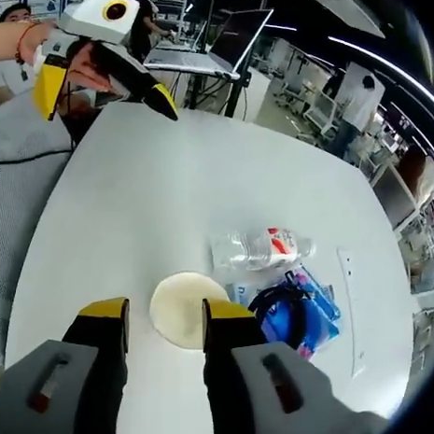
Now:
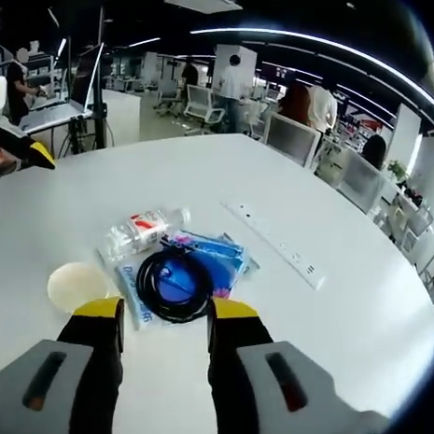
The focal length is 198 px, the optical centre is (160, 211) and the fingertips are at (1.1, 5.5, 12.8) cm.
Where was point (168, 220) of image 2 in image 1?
[298, 249]
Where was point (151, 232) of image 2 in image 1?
[281, 258]
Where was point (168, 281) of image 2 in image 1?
[270, 319]
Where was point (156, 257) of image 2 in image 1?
[275, 290]
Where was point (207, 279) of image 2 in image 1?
[301, 333]
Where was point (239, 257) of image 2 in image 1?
[335, 322]
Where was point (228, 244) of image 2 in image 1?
[330, 300]
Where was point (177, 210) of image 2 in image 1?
[307, 240]
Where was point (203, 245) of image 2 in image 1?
[315, 295]
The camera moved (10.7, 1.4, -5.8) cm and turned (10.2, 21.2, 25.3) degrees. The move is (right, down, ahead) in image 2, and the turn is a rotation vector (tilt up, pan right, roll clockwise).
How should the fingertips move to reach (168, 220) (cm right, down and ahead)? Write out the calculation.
Match in image 1: (298, 249)
Lens distortion: too large to triangulate
Estimated depth: about 34.1 cm
Right of the camera = (x - centre x) * depth / focal length = (168 - 160) * 34.1 / 198 = 1.4 cm
Down from the camera = (y - centre y) * depth / focal length = (220 - 211) * 34.1 / 198 = 1.6 cm
Offset = (right, down, depth) - fingertips = (1.4, 1.6, 34.1) - (1.1, 5.5, 12.8) = (0.3, -3.9, 21.3) cm
Between the fingers? no
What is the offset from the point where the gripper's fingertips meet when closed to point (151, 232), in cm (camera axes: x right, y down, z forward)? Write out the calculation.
Match in image 1: (281, 258)
Lens distortion: too large to triangulate
Estimated depth: about 31.4 cm
Right of the camera = (x - centre x) * depth / focal length = (151 - 160) * 31.4 / 198 = -1.4 cm
Down from the camera = (y - centre y) * depth / focal length = (232 - 211) * 31.4 / 198 = 3.3 cm
Offset = (right, down, depth) - fingertips = (-1.4, 3.3, 31.4) - (1.1, 5.5, 12.8) = (-2.5, -2.2, 18.6) cm
Between the fingers? no
